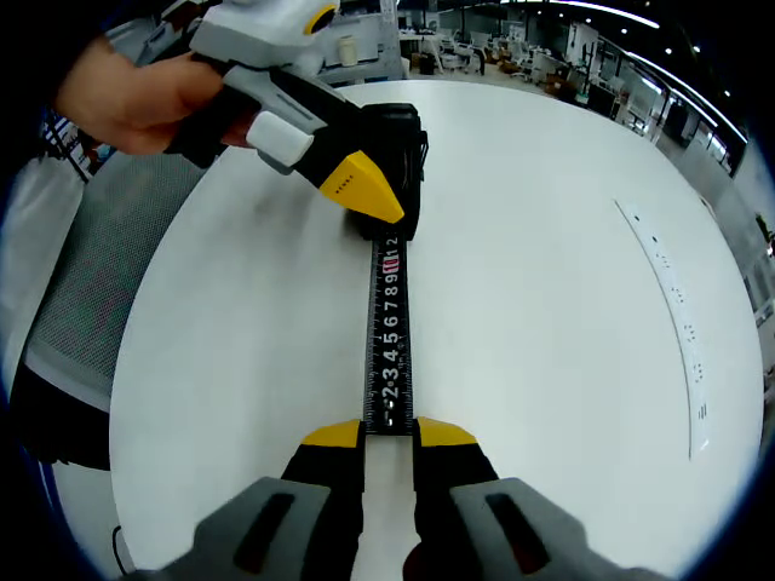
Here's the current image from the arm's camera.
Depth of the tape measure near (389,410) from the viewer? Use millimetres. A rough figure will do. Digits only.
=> 112
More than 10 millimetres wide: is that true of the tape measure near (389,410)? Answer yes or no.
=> Yes
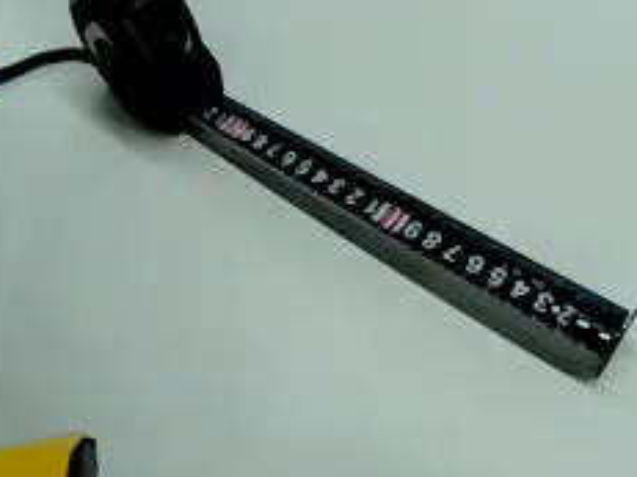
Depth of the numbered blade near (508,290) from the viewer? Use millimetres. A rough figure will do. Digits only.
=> 207
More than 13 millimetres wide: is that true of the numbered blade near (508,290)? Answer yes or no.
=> Yes
